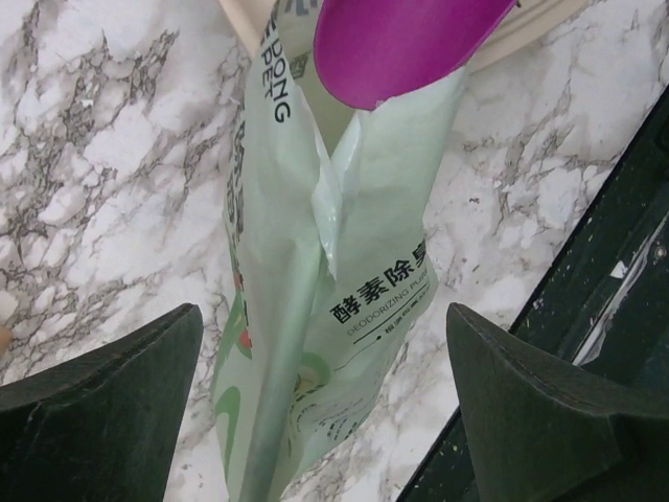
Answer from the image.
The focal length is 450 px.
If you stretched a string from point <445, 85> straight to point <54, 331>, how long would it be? 35.2 cm
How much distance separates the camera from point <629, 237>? 41.4 cm
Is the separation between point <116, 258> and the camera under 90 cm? yes
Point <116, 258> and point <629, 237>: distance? 45.3 cm
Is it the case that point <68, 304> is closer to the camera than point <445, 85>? no
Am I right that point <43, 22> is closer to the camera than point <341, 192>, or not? no
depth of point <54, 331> 36.0 cm
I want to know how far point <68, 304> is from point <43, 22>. 22.3 cm
